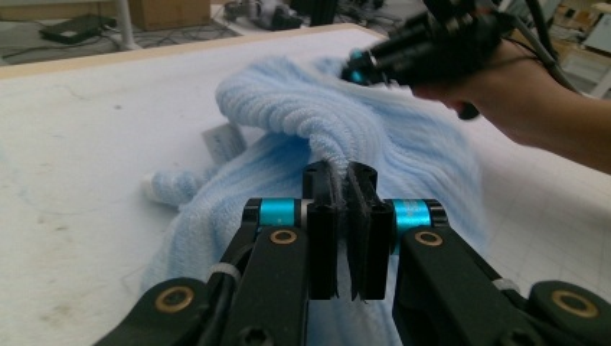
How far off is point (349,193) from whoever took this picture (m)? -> 0.09
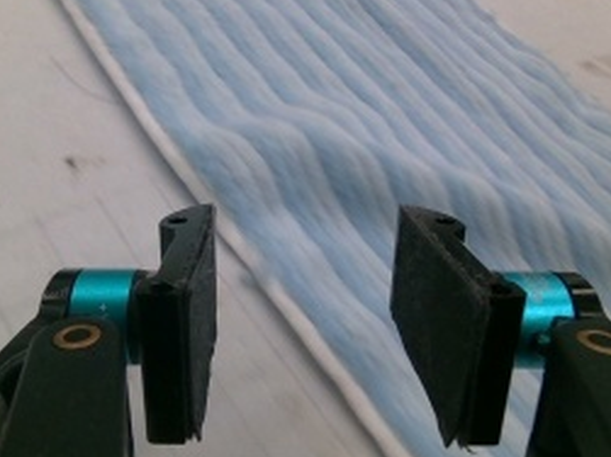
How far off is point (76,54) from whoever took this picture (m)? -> 0.20
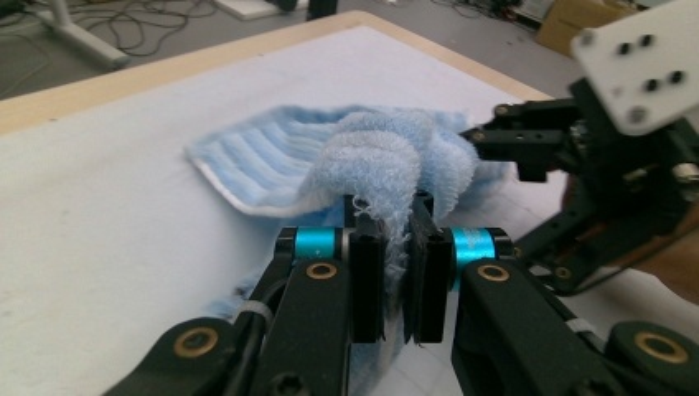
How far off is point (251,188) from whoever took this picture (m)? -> 0.24
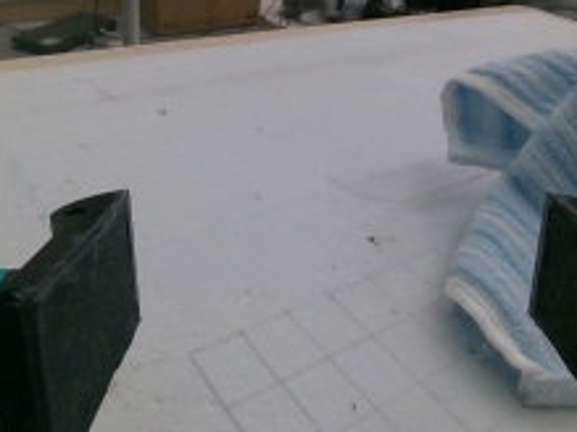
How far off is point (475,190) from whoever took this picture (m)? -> 0.30
